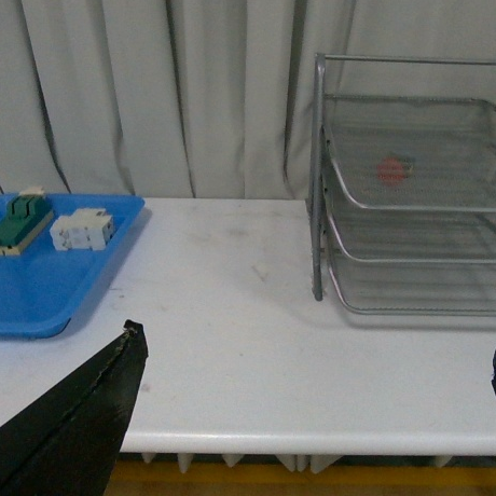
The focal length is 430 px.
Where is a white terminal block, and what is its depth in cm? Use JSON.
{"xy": [87, 229], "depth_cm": 59.1}
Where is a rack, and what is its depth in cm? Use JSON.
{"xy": [448, 237], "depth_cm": 65.0}
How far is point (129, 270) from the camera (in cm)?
57.2
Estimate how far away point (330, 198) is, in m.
0.473
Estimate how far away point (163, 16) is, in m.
0.582
